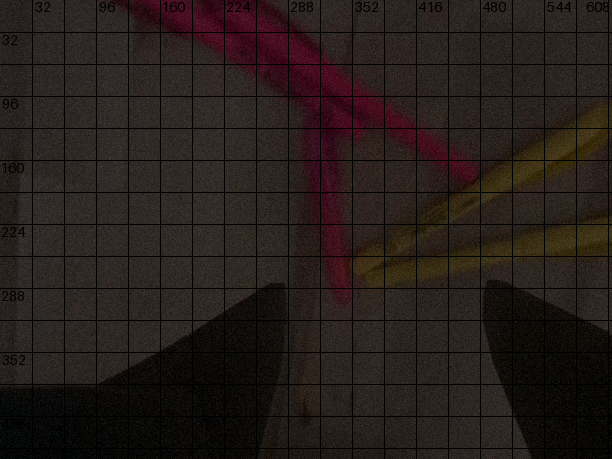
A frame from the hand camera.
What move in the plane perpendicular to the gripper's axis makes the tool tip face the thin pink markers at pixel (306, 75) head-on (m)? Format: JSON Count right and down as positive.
{"right_m": -0.028, "down_m": -0.053}
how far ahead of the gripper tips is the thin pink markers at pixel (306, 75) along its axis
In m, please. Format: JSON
{"result_m": 0.091}
